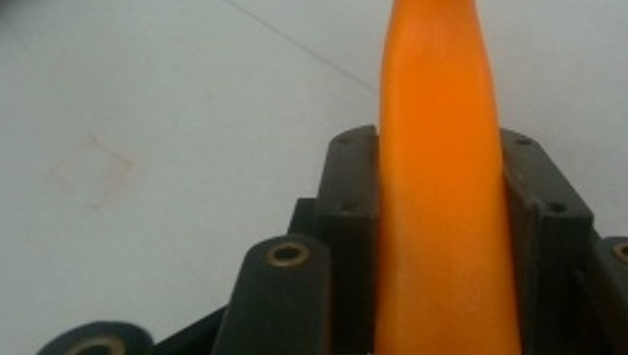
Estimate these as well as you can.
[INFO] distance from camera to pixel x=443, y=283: 0.078 metres
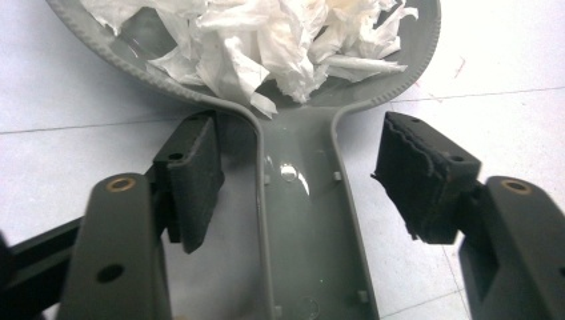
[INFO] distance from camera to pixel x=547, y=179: 0.158 metres
